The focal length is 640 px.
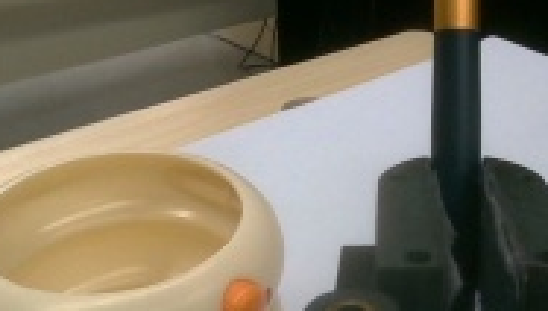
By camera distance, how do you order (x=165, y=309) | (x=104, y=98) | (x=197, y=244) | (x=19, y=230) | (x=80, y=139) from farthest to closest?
(x=104, y=98), (x=80, y=139), (x=197, y=244), (x=19, y=230), (x=165, y=309)

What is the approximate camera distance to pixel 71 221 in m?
0.25

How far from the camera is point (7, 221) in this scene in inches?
8.83

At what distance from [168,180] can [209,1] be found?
1604 mm

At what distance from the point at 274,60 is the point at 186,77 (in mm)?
307

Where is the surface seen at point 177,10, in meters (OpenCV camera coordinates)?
(-0.240, -0.375, 1.734)

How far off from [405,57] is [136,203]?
453 mm

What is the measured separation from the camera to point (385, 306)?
0.07 metres

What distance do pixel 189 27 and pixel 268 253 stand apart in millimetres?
1630

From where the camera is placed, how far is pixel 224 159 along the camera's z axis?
0.43 m

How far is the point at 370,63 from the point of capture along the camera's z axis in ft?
2.08

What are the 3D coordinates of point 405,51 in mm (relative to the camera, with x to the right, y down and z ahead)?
(140, -111, 665)

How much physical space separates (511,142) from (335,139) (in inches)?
5.20

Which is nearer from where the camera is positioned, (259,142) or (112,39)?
(259,142)

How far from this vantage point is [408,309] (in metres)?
0.07

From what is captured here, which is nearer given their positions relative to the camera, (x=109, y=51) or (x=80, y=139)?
(x=80, y=139)

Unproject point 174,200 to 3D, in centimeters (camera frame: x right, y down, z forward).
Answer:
(-3.6, 1.7, 25.2)

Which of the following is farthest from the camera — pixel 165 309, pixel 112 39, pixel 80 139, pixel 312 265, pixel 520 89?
pixel 112 39

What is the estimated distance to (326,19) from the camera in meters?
1.52

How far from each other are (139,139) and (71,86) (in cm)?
144.6

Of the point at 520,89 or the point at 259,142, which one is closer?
the point at 259,142

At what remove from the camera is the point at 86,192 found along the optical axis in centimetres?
24.6

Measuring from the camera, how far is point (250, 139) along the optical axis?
45.7 cm
